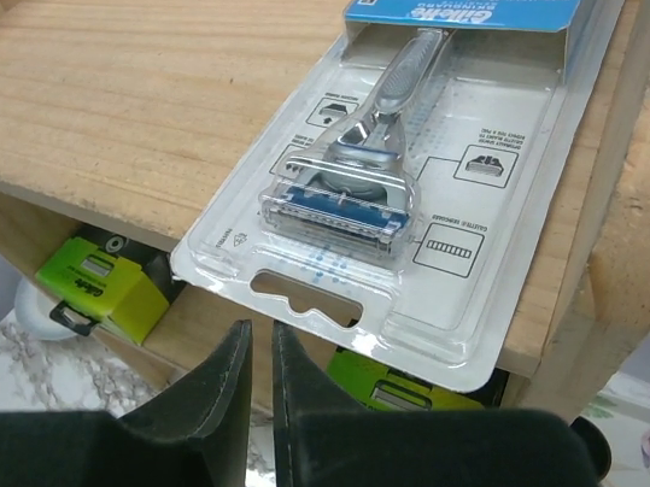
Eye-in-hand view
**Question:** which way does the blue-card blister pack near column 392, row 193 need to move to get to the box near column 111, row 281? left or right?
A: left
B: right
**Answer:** A

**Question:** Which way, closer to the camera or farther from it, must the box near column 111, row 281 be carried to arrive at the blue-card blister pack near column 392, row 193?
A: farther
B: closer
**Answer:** B

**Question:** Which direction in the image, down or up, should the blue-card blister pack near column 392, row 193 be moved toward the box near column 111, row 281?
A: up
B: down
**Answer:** B

